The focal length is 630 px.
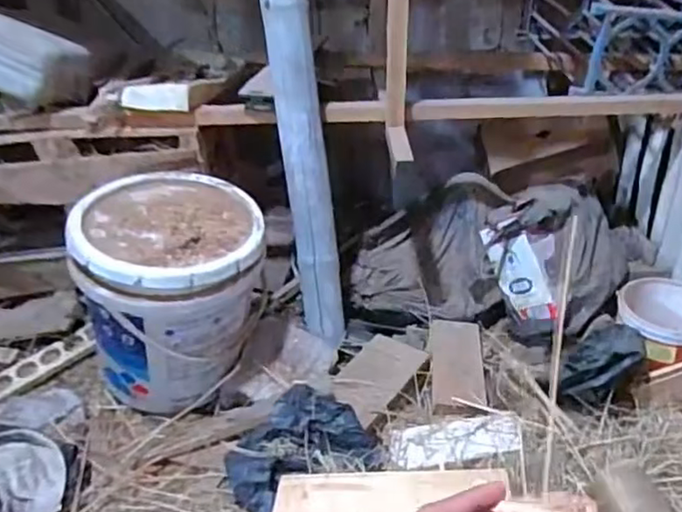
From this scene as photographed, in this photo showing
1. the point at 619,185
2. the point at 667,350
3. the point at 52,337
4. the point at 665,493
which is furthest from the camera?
the point at 619,185

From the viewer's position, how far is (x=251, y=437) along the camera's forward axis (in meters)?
1.065

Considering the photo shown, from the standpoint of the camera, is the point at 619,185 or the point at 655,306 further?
the point at 619,185

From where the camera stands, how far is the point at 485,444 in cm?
104.1

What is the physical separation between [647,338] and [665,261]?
13.86 inches

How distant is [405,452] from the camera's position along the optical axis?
1.056m

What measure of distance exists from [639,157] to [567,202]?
27.4cm

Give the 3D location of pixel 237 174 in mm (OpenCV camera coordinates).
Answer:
(-236, -192, 1511)

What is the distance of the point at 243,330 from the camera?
3.864 feet

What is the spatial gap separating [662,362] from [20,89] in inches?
46.92

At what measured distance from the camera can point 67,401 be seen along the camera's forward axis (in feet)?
3.658

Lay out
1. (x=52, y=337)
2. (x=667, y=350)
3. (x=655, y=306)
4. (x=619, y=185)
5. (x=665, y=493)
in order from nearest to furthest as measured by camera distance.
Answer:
(x=665, y=493) < (x=667, y=350) < (x=655, y=306) < (x=52, y=337) < (x=619, y=185)

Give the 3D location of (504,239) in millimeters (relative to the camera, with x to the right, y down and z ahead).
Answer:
(337, -34, 1255)

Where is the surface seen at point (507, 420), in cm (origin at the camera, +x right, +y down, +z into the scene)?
(28.9, 28.2, 107.2)

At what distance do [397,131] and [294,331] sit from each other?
42.9 centimetres

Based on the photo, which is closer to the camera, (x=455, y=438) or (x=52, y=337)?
(x=455, y=438)

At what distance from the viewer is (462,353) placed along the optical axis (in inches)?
47.22

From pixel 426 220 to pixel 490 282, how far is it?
8.52 inches

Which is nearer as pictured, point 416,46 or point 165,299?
point 165,299

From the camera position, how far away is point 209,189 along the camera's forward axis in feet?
3.866

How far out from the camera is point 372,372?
1178 mm

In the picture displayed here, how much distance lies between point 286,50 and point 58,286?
2.303ft

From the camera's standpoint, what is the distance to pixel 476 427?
1.073m
